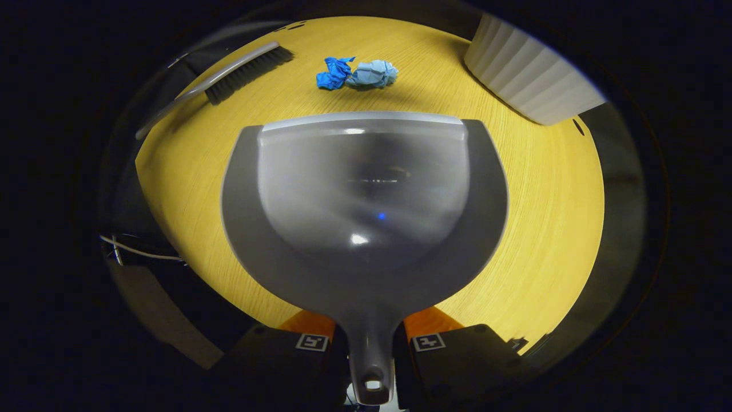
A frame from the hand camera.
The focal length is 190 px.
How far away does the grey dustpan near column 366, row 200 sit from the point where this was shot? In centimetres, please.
Close to 12.8 centimetres.

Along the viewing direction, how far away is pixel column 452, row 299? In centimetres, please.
I'd estimate 12.9 centimetres.

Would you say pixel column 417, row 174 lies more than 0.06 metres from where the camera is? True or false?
True.

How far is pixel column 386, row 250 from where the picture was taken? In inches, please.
That's 5.0 inches.

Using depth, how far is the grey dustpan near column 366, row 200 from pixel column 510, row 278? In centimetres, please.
roughly 16.5 centimetres

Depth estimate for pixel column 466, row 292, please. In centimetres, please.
Its depth is about 12.9 centimetres.

